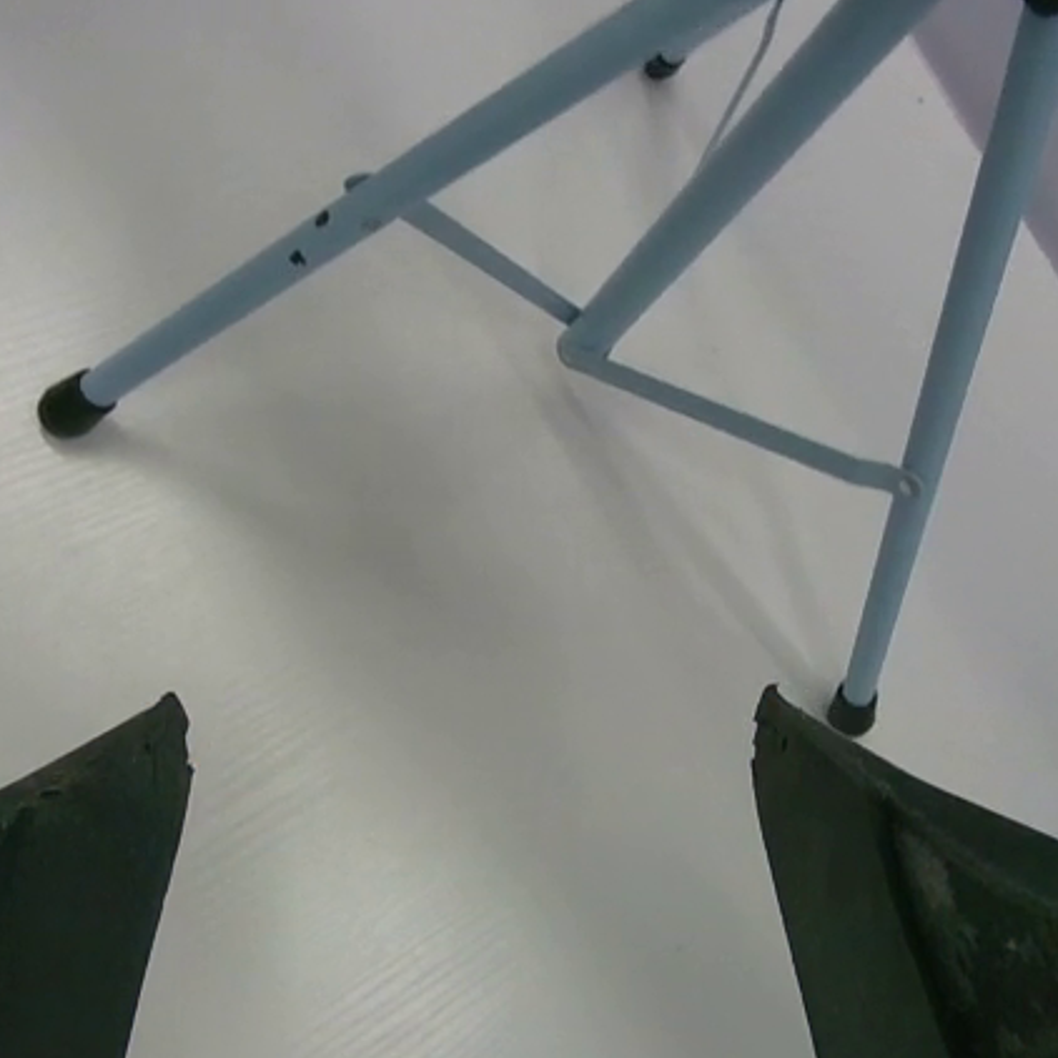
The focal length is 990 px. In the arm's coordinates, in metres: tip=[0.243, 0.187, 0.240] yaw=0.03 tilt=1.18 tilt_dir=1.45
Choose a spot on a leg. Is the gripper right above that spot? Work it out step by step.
Leg: pixel (1039, 63)
Where the gripper would land: (272, 819)
Offset right in the image: about 0.129 m
Offset up in the image: about 0.153 m
Image right, in the arm's axes = (cos(yaw), sin(yaw)) = (cos(0.03), sin(0.03)) = (1.000, 0.030)
Image up, in the arm's axes = (-sin(yaw), cos(yaw)) = (-0.030, 1.000)
Move = offset right * image right + offset up * image up = 0.129 * (1.000, 0.030) + 0.153 * (-0.030, 1.000) = (0.124, 0.157) m
New position = tip + move = (0.243, 0.187) + (0.124, 0.157) = (0.367, 0.344) m
Length of the move = sqrt(0.124^2 + 0.157^2) = 0.200 m
Lined up (within 0.02 m)? 0.200 >= 0.02, so no
